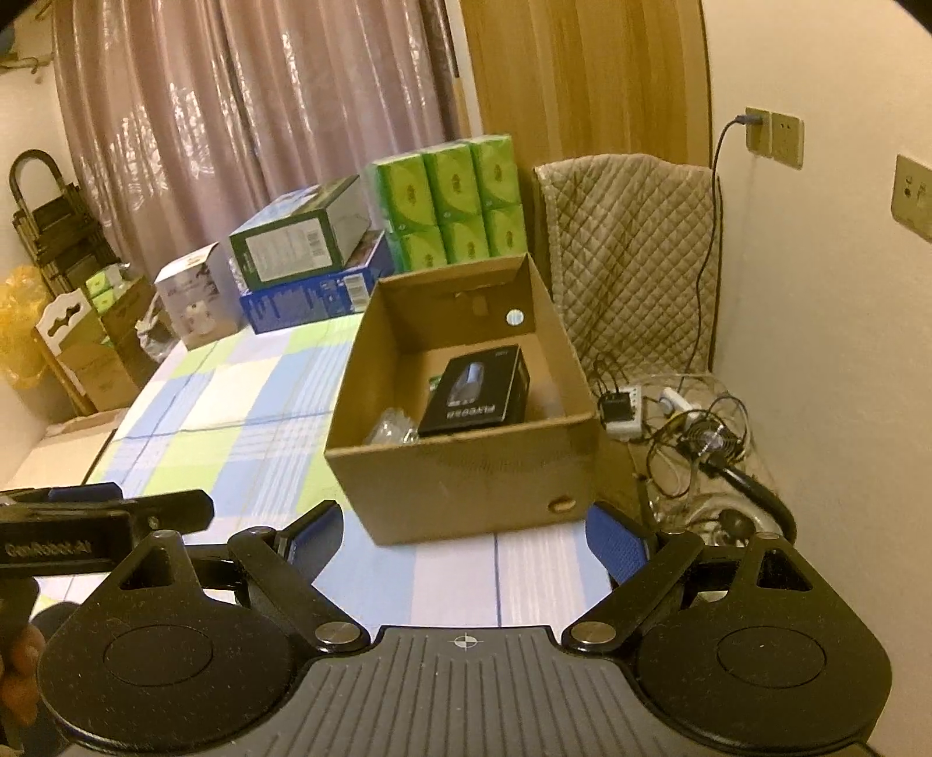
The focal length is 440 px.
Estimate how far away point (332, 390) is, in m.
0.627
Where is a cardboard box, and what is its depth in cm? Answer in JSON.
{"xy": [525, 474], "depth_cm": 34.2}
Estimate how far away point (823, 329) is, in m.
0.536
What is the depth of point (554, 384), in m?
0.522
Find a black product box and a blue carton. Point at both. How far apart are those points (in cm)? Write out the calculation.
Black product box: at (483, 387), depth ≈ 40.0 cm
Blue carton: at (328, 295), depth ≈ 76.4 cm
Offset in the image plane ≈ 32.7 cm
Depth offset = 76.4 - 40.0 = 36.4 cm
Total distance = √(offset in the image plane² + depth offset²) = √(32.7² + 36.4²) = 48.9 cm
